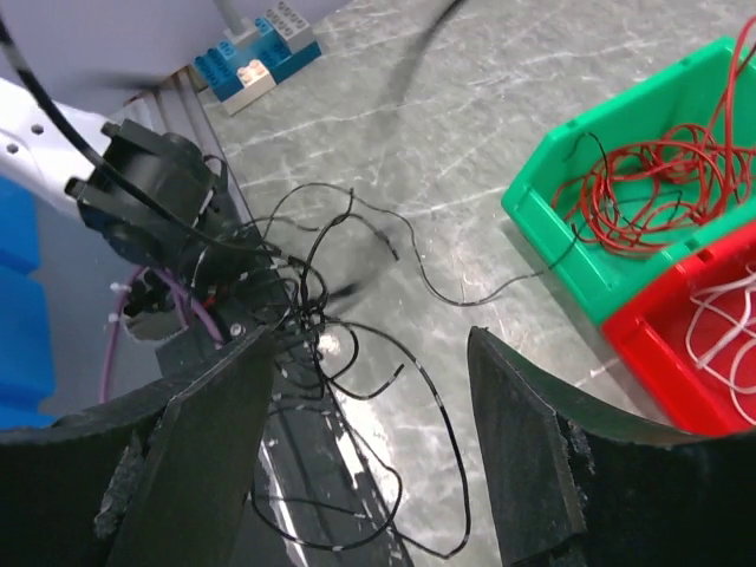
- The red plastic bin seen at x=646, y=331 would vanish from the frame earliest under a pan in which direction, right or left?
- left
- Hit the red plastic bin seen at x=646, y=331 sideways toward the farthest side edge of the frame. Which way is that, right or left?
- left
